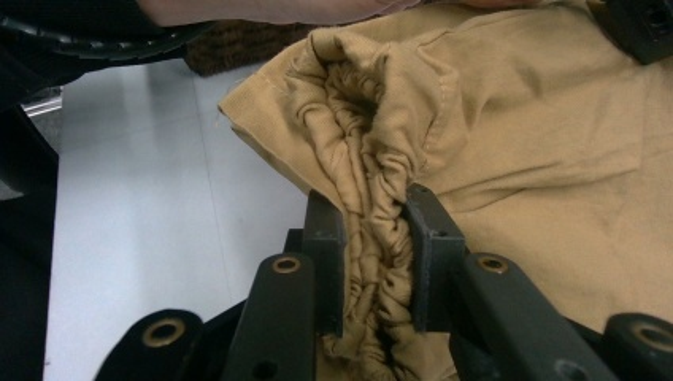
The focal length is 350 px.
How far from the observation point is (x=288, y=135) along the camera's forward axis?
9.9 centimetres

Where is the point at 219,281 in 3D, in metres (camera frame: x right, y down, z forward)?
(-0.072, 0.057, 0.213)

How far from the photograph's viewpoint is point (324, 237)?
78 mm

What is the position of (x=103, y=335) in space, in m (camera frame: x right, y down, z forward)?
(-0.137, 0.086, 0.202)

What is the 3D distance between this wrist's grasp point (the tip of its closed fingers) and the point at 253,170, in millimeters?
153

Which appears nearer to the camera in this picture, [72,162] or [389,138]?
[389,138]

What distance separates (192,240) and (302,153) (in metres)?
0.160

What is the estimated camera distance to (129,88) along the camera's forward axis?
0.287m

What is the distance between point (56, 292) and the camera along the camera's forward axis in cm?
21.4

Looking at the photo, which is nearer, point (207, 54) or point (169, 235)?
point (169, 235)

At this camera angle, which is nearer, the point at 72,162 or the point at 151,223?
the point at 151,223

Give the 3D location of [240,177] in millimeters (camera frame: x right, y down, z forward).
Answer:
(-68, -9, 245)

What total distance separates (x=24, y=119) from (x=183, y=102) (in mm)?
251

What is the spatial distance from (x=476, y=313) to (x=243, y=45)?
271 mm

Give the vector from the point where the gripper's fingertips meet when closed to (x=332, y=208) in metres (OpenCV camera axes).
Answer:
(-0.010, -0.002, -0.022)

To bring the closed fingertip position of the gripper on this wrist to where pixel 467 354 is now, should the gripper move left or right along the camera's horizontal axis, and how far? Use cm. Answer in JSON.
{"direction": "right", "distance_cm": 1.8}

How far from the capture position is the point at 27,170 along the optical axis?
417mm

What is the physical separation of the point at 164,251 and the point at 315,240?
183mm

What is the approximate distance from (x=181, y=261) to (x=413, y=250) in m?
0.182

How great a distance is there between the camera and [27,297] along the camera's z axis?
22.9cm

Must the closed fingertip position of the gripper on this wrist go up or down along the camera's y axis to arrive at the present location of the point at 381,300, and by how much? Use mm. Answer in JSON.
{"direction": "down", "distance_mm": 21}

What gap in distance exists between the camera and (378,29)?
12.3 cm

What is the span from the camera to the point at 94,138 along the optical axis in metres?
0.265

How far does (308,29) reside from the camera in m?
0.278

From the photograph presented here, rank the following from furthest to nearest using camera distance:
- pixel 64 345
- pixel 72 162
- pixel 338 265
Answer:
pixel 72 162, pixel 64 345, pixel 338 265

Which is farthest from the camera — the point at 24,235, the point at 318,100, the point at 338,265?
the point at 24,235

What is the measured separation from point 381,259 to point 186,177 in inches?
7.83
